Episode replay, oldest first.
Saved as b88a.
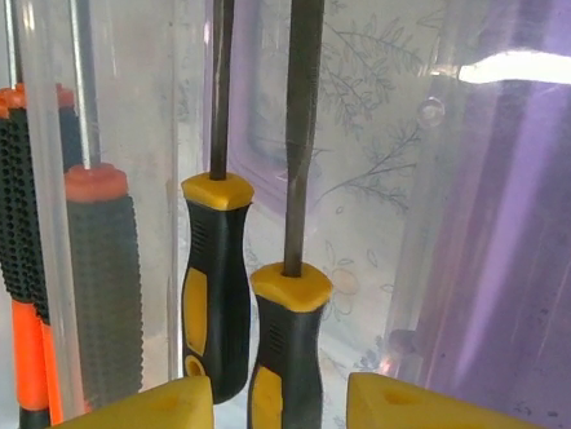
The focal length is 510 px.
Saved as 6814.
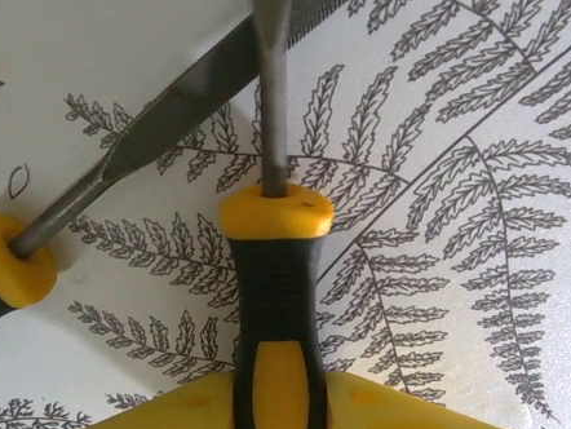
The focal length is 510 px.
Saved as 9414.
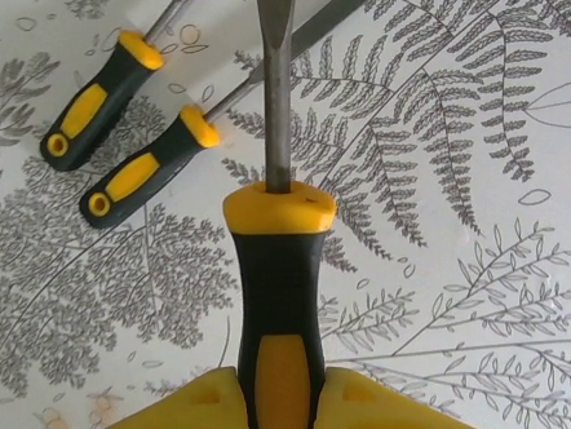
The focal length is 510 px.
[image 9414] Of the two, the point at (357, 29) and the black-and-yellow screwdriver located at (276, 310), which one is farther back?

point at (357, 29)

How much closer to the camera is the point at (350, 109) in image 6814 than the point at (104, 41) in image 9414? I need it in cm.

10.9

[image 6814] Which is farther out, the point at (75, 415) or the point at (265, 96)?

point at (75, 415)

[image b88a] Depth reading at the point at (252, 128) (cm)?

21.8

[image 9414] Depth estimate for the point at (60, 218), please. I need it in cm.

20.7

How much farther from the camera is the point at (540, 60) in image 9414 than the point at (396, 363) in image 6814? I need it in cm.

6.0

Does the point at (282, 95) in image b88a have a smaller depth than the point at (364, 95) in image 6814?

No.

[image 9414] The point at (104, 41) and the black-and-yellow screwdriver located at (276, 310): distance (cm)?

14.9

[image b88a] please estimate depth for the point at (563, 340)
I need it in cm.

15.1

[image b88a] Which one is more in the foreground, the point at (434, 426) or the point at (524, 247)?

point at (434, 426)

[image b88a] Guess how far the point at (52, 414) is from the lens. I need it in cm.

12.7

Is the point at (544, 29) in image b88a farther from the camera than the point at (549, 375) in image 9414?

No.

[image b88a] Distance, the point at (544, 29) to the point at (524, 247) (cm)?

6.2

